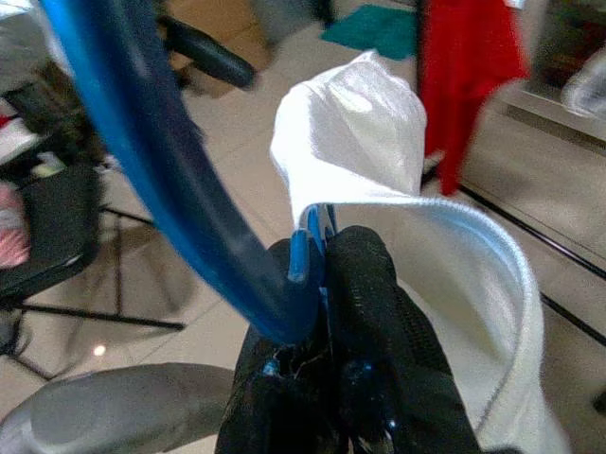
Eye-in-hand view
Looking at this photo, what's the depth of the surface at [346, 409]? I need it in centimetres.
6.2 cm
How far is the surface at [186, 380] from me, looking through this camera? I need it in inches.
16.9 in
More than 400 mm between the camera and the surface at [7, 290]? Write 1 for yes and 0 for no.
1
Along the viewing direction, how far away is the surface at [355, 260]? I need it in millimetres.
72 mm
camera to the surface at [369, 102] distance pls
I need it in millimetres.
174 mm
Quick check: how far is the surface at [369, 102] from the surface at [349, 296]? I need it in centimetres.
13.0 cm
